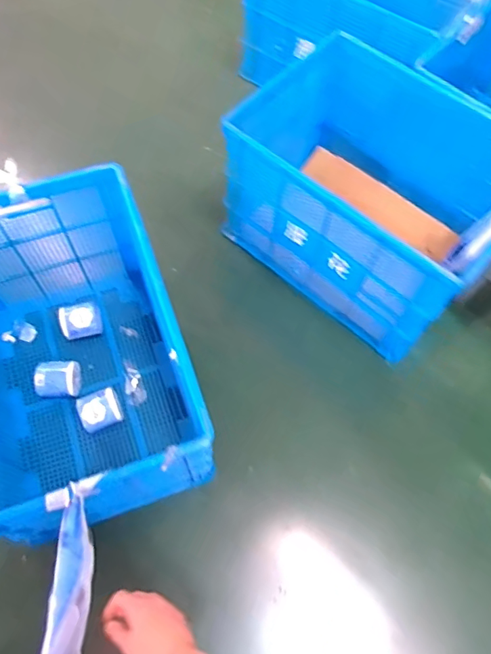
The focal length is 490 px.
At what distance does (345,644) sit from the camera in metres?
1.27

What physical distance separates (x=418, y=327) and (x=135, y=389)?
873 mm

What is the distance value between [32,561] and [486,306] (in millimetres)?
1523

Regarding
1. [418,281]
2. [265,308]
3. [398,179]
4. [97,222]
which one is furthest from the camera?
[398,179]

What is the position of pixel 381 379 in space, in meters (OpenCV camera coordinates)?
(0.441, 0.170, 1.596)

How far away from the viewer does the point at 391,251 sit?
4.262 ft

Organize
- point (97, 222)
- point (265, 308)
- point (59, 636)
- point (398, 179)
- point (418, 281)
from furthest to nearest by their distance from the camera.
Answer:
1. point (398, 179)
2. point (265, 308)
3. point (97, 222)
4. point (418, 281)
5. point (59, 636)

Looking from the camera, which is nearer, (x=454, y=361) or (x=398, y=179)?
(x=454, y=361)

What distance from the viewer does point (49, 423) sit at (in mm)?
1406

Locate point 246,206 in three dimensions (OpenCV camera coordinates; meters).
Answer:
(0.001, -0.396, 1.609)

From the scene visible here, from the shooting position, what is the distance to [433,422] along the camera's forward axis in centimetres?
154.5

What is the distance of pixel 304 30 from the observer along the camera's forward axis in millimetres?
1904

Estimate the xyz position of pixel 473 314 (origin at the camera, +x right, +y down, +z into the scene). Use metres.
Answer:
(0.732, -0.040, 1.592)

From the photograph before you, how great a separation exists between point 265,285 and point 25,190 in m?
0.78

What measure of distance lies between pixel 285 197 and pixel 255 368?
56.2 cm

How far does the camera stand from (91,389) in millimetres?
1460

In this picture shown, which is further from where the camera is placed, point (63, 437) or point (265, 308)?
point (265, 308)

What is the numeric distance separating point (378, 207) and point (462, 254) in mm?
477

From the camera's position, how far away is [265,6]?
1.87 m

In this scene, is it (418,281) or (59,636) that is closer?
(59,636)

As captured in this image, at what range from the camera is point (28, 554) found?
1262 mm

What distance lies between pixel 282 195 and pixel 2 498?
3.723 feet

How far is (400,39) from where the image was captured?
1822 mm
